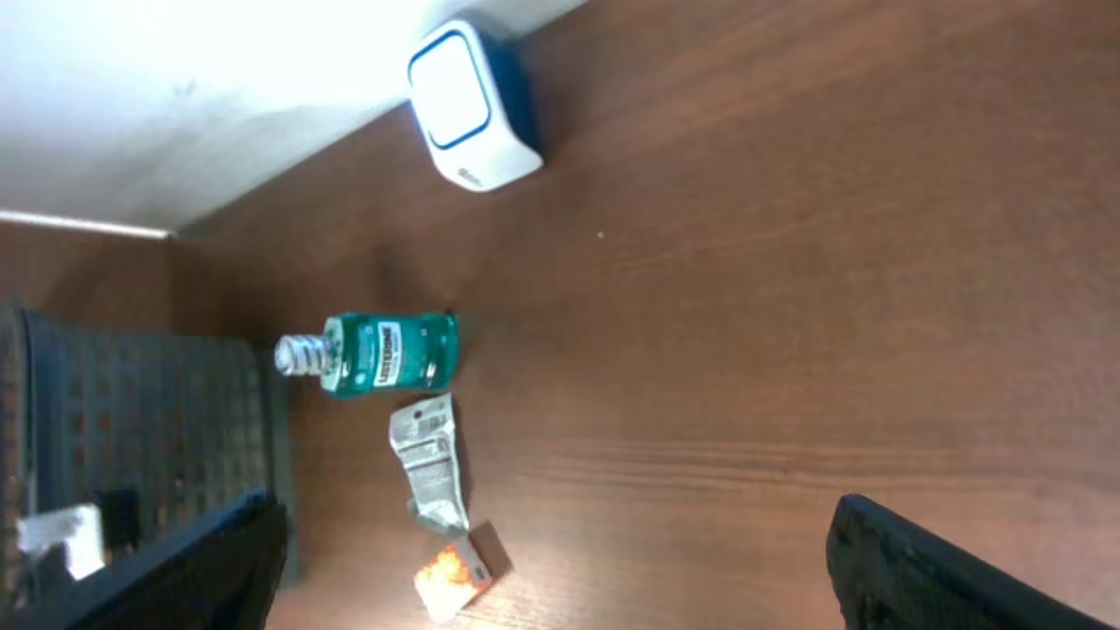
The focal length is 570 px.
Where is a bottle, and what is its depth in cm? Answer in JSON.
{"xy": [375, 352], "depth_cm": 49.8}
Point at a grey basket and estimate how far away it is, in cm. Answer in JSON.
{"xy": [146, 413], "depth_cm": 62.2}
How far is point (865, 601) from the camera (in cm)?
8.4
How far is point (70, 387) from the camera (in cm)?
57.0
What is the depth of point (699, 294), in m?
0.432
